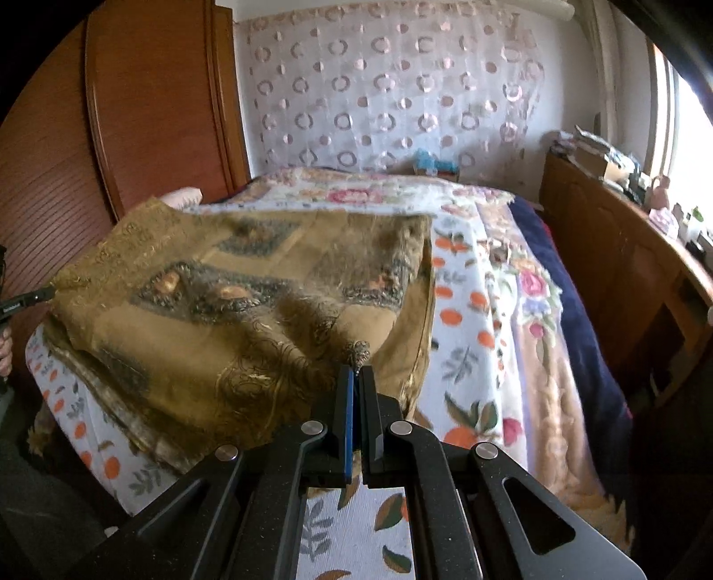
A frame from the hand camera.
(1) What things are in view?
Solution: A bed, folded brown cloth, patterned curtain, wooden furniture, black gripper
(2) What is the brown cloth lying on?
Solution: The bed
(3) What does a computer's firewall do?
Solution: Filters network traffic to block unwanted connections
(4) the depth at the spot at pixel (282, 139) (m)? Return JSON.
Solution: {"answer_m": 1.85}
(5) Could you work out the distance between the spot at pixel (540, 115) and the point at (379, 196) (m)? Return JSON.
Solution: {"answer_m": 1.47}
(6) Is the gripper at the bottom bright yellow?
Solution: No, it's black
(7) What is the depth value of the point at (379, 196) (m)? Return JSON.
Solution: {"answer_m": 1.24}
(8) closer one? the spot at pixel (444, 528) / the spot at pixel (510, 100)
Return JSON.
Solution: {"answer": "spot at pixel (444, 528)"}
